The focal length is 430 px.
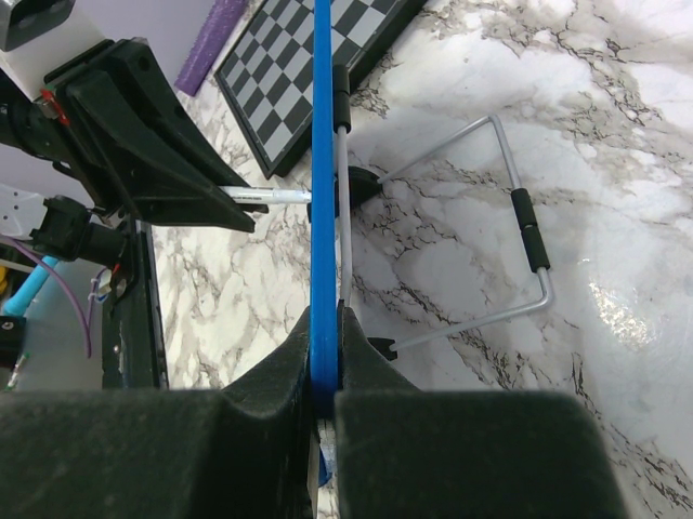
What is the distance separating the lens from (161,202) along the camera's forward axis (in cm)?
28.4

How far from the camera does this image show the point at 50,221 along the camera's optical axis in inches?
23.71

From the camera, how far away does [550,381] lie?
22.5 centimetres

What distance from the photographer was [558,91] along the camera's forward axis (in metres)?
0.277

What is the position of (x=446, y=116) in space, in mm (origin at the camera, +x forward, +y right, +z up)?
(334, 76, 115)

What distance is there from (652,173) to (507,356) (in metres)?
0.126

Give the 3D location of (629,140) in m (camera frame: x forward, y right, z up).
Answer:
(0.238, 0.158, 0.069)

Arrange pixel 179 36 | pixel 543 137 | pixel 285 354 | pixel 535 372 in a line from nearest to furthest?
pixel 285 354 → pixel 535 372 → pixel 543 137 → pixel 179 36

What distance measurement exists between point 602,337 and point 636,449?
5.2 cm

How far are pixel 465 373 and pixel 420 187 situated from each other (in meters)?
0.144

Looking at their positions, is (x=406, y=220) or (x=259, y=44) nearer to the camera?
(x=406, y=220)

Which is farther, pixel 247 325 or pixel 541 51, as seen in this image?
pixel 247 325

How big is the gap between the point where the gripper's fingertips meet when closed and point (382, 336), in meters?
0.164

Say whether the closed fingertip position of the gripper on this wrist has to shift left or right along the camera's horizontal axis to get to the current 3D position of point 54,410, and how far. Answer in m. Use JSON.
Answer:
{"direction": "left", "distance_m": 0.017}

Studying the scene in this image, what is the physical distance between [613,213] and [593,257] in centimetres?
2.7

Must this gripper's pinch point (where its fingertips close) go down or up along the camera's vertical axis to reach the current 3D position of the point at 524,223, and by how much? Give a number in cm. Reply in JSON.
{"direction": "up", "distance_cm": 4.3}

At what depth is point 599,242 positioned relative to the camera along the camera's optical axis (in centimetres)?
23.1

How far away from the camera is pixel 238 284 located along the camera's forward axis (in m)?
0.455

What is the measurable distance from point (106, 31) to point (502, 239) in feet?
2.631

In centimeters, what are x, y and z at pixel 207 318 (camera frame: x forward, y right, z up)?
(47.7, -16.0, -6.4)

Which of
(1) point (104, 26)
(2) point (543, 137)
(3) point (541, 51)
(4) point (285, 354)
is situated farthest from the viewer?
(1) point (104, 26)

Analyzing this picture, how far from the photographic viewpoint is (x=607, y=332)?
21.5 centimetres

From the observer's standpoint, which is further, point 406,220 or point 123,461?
point 406,220

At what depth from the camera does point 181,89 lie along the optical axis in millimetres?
727

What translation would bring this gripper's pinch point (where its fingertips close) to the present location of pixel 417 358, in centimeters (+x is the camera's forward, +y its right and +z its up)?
(13.4, 5.1, -4.5)

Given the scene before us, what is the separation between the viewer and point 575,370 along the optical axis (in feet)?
0.719

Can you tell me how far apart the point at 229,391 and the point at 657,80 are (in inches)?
11.16
